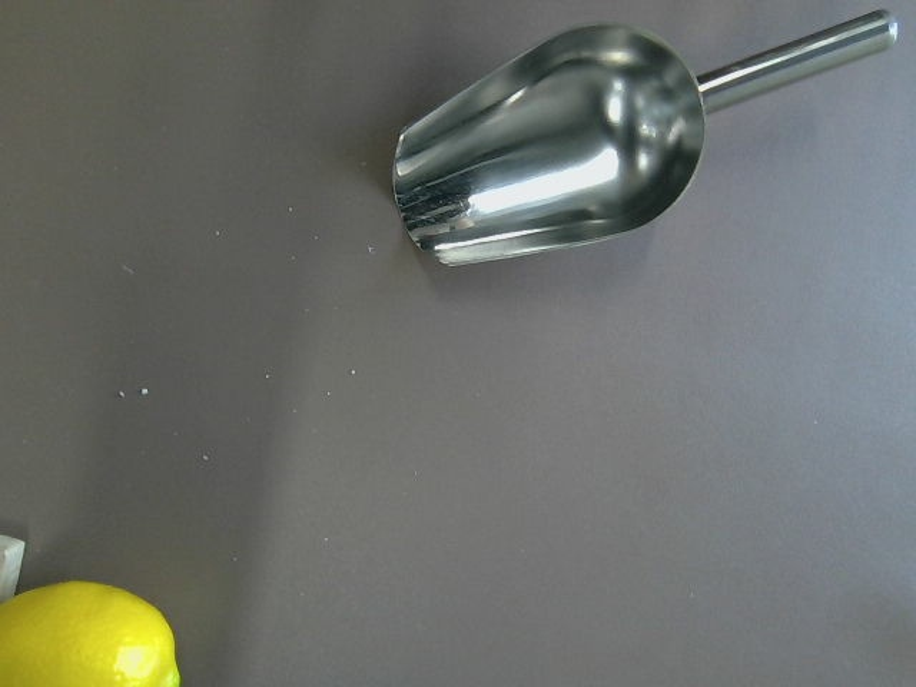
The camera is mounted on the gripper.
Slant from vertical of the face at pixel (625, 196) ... 77 degrees
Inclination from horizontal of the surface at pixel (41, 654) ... 33 degrees
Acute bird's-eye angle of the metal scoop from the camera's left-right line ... 25 degrees
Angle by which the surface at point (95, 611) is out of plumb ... 23 degrees
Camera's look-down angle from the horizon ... 84 degrees
